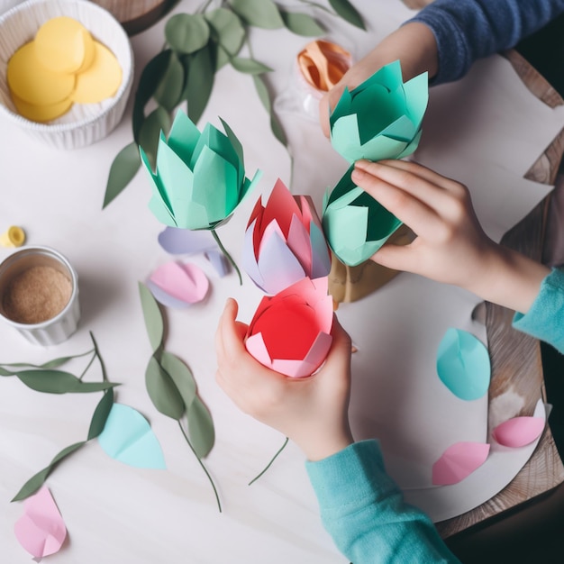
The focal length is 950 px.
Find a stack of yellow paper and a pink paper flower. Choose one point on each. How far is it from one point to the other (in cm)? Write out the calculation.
Stack of yellow paper: at (61, 70), depth ≈ 72.2 cm
Pink paper flower: at (285, 241), depth ≈ 56.9 cm
Gap across the image ≈ 21.8 cm
Depth gap = 72.2 − 56.9 = 15.3 cm
Straight-line distance = √(gap across the image² + depth gap²) = √(21.8² + 15.3²) = 26.6 cm
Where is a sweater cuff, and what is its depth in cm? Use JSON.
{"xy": [348, 467], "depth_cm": 65.0}
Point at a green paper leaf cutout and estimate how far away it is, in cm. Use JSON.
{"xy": [59, 382], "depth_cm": 67.0}
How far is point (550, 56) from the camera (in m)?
0.97
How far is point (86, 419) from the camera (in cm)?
66.4
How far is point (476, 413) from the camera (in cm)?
70.3
